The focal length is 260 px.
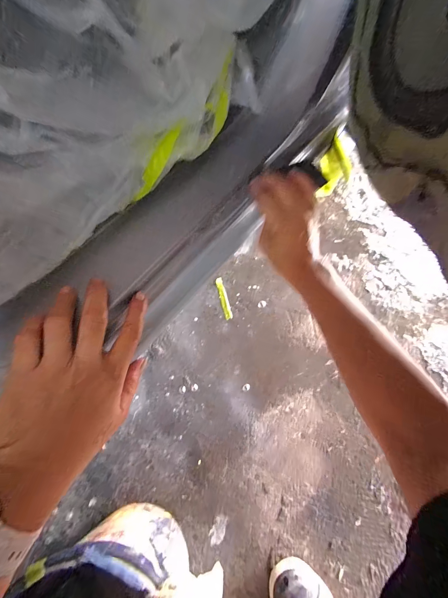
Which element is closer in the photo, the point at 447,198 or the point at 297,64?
the point at 447,198

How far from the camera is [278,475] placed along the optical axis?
20.47 inches

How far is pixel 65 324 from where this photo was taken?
218mm

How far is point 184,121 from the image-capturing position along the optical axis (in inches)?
10.62

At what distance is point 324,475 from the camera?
1.717 ft

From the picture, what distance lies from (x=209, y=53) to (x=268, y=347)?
533 millimetres

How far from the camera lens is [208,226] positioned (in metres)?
0.32

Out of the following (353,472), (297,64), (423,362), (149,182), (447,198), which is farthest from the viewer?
(423,362)

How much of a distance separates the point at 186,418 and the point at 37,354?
413mm

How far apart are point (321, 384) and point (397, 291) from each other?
1.156ft

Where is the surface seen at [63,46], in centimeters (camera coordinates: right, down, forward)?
(-11.2, -17.7, 17.9)

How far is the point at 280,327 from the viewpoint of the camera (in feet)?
2.13

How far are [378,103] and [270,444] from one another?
583 millimetres

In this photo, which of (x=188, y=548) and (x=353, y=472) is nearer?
(x=188, y=548)

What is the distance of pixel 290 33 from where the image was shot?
350 millimetres

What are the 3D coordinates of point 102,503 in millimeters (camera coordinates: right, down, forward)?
(-232, 389, 487)

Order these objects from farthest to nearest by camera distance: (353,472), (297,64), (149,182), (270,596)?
(353,472) → (270,596) → (297,64) → (149,182)

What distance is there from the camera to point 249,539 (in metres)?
0.48

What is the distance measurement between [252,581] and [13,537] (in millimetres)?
477

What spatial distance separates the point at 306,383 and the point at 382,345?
0.34 m

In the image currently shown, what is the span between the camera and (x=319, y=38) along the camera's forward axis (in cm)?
35.5

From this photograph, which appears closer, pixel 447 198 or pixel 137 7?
pixel 137 7

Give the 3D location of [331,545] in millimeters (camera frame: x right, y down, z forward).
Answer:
(200, 460, 477)
